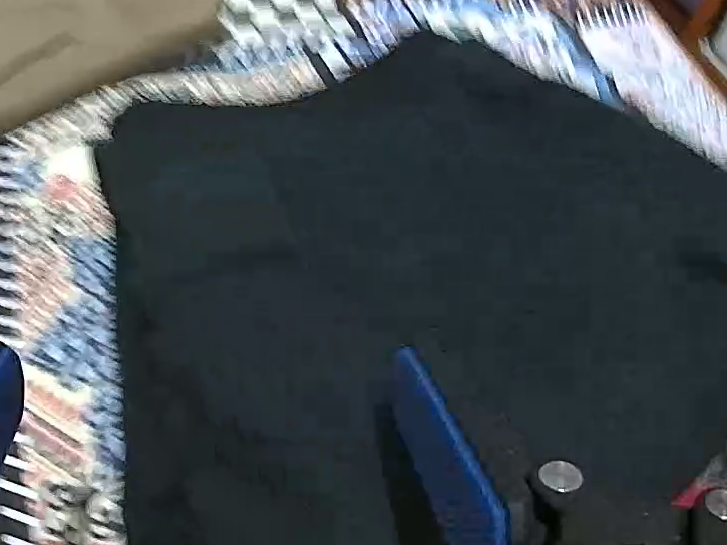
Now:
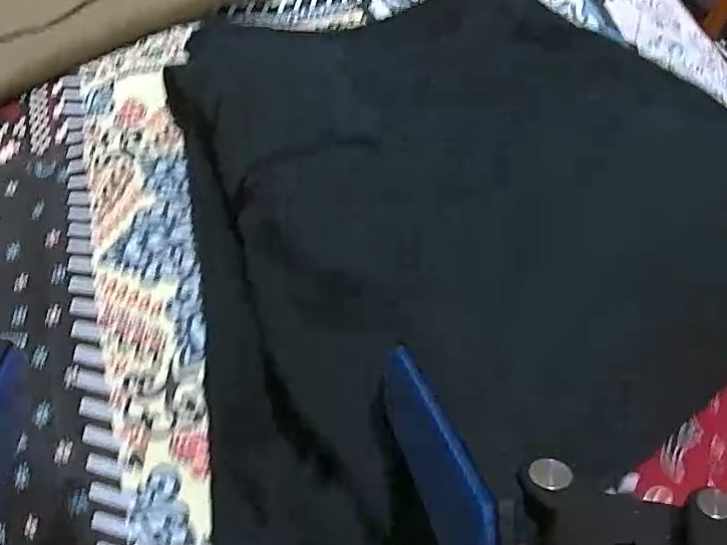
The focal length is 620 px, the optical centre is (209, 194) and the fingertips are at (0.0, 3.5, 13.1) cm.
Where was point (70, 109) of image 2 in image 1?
[4, 182]
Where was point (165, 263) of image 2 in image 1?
[87, 366]
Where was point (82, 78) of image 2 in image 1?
[17, 146]
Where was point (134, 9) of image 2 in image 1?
[70, 70]
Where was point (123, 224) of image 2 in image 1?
[49, 318]
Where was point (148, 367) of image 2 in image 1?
[68, 480]
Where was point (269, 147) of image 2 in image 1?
[189, 242]
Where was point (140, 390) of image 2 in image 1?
[60, 502]
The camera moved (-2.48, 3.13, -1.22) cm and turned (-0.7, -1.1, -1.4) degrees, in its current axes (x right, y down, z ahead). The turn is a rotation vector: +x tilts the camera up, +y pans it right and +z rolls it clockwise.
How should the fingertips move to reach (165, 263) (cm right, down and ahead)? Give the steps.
In image 1: (87, 366)
Lens distortion: small
With the camera's turn undone = (87, 366) rotated by (0.7, 1.1, 1.4) degrees = (96, 354)
Parallax in y = 354 - 263 = 91 px
Pixels from centre = 354 - 194 = 160 px
Depth = (focal length · move down - pixels from centre · move ahead) / parallax = (620 · 3.13 - 160 · (-1.22)) / 91 = (1940.6 - (-195.2)) / 91 = 2135.8 / 91 = 23.5 cm
Right of the camera = (x - centre x) · depth / focal length = (165 - 209) · 23.5 / 620 = -1.7 cm
Down from the camera = (y - centre y) · depth / focal length = (263 - 194) · 23.5 / 620 = 2.6 cm
Offset = (right, down, depth) - fingertips = (-1.7, 2.6, 23.5) - (0.0, 3.5, 13.1) = (-1.7, -0.9, 10.4) cm
Between the fingers? no
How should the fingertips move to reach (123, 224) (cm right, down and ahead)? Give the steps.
In image 1: (49, 318)
Lens distortion: small
With the camera's turn undone = (49, 318) rotated by (0.7, 1.1, 1.4) degrees = (59, 306)
Parallax in y = 306 - 224 = 82 px
Pixels from centre = 306 - 194 = 112 px
Depth = (focal length · move down - pixels from centre · move ahead) / parallax = (620 · 3.13 - 112 · (-1.22)) / 82 = (1940.6 - (-136.64)) / 82 = 2077.24 / 82 = 25.3 cm
Right of the camera = (x - centre x) · depth / focal length = (123 - 209) · 25.3 / 620 = -3.5 cm
Down from the camera = (y - centre y) · depth / focal length = (224 - 194) · 25.3 / 620 = 1.2 cm
Offset = (right, down, depth) - fingertips = (-3.5, 1.2, 25.3) - (0.0, 3.5, 13.1) = (-3.5, -2.3, 12.2) cm
Between the fingers? no
